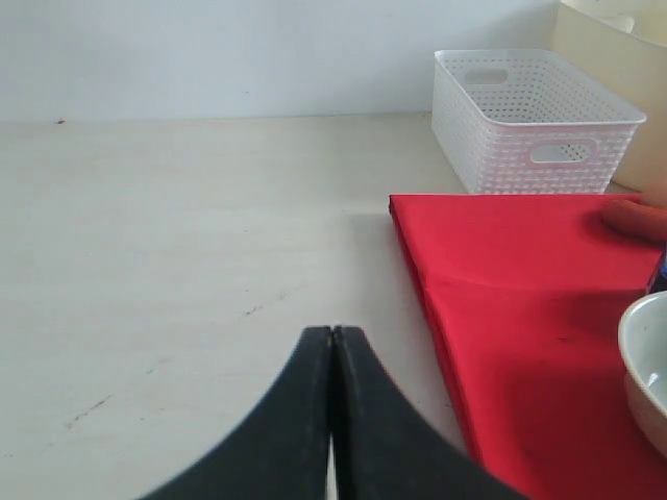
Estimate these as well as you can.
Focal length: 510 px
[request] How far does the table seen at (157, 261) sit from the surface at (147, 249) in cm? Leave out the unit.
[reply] 2
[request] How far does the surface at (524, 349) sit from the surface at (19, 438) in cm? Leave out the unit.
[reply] 31
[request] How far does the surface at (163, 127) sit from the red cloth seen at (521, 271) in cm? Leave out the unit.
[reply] 46
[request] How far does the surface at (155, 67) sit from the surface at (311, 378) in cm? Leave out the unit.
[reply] 61
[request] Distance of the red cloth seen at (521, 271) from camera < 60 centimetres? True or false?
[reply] true
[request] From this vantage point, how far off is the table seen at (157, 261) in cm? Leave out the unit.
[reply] 43
